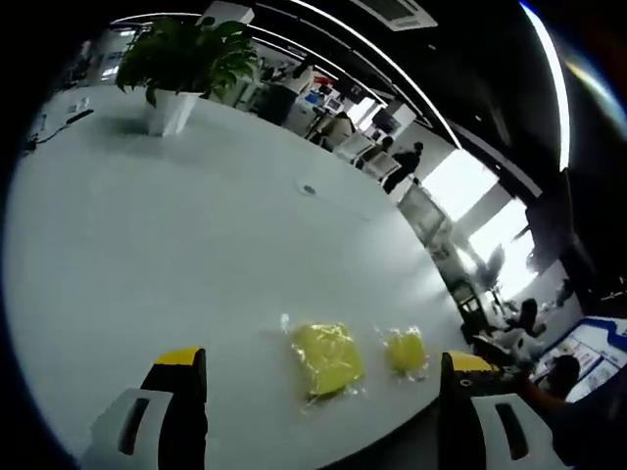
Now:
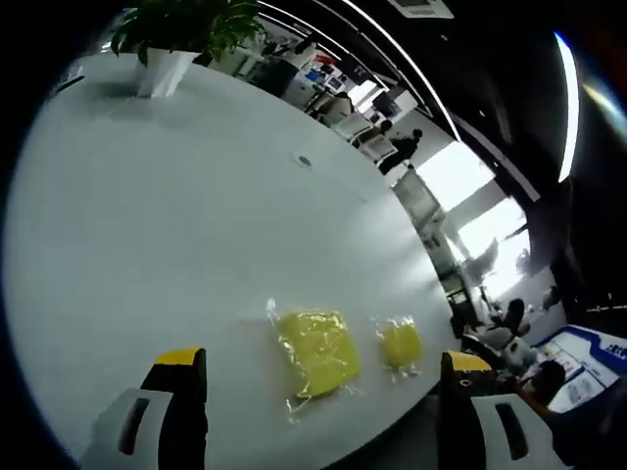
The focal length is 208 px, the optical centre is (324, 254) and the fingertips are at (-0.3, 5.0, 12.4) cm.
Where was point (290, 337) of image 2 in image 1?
[302, 345]
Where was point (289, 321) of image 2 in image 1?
[300, 331]
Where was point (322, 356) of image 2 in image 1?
[330, 360]
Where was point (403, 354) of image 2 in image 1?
[407, 360]
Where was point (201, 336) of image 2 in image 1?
[209, 344]
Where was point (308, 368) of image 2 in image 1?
[317, 370]
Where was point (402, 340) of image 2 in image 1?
[406, 347]
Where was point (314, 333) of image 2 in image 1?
[322, 341]
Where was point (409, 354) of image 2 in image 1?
[414, 360]
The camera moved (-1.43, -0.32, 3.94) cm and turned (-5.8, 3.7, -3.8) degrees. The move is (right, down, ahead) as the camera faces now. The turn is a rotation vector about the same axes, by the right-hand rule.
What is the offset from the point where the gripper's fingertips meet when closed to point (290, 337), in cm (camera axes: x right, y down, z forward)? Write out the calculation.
Same point in image 1: (302, 345)
Lens distortion: small
Without the rotation = (302, 345) rotated by (5.8, -3.7, 3.8) degrees = (284, 320)
Parallax in y = 320 − 337 = -17 px
Pixels from centre = 320 − 254 = 66 px
Depth = (focal length × move down − pixels from centre × move ahead) / parallax = (208 × (-0.32) − 66 × 3.94) / (-17) = (-66.56 − 260.04) / (-17) = -326.6 / (-17) = 19.2 cm
Right of the camera ≈ -3.3 cm
Down from the camera ≈ 8.2 cm
Offset = (right, down, depth) − fingertips = (-3.3, 8.2, 19.2) − (-0.3, 5.0, 12.4) = (-3.0, 3.2, 6.8) cm
Would the fingertips close on that exact spot? no
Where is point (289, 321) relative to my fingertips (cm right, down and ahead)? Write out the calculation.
Same point in image 1: (300, 331)
Lens distortion: too large to triangulate
Estimated depth ≈ 19.2 cm
Right of the camera ≈ -3.4 cm
Down from the camera ≈ 6.5 cm
Offset = (right, down, depth) − fingertips = (-3.4, 6.5, 19.2) − (-0.3, 5.0, 12.4) = (-3.1, 1.5, 6.8) cm
Would the fingertips close on that exact spot? no
